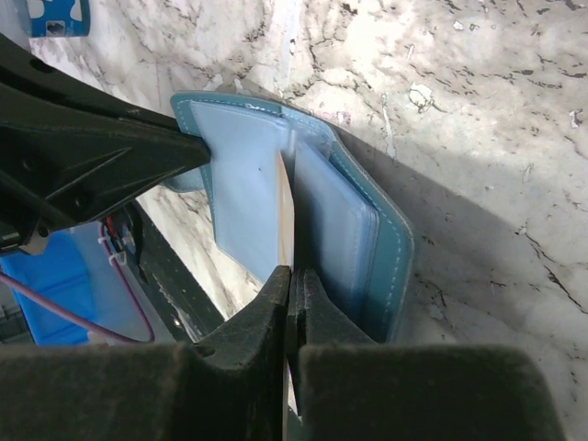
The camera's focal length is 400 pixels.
The depth of the spot at 162,36 is 237 mm.
In camera coordinates, the spot at 14,314 has a depth of 2107 mm.
From where the picture was taken, the spot at 329,157 is about 147 mm away.
Between the spot at 3,173 and the spot at 412,30, the one that lies farther from the camera is the spot at 3,173.
The spot at 96,186 has a depth from the camera of 208 mm.
The spot at 548,193 is at a depth of 98 mm.
The segment joining the spot at 329,157 and the spot at 14,314 has a length of 2494 mm.
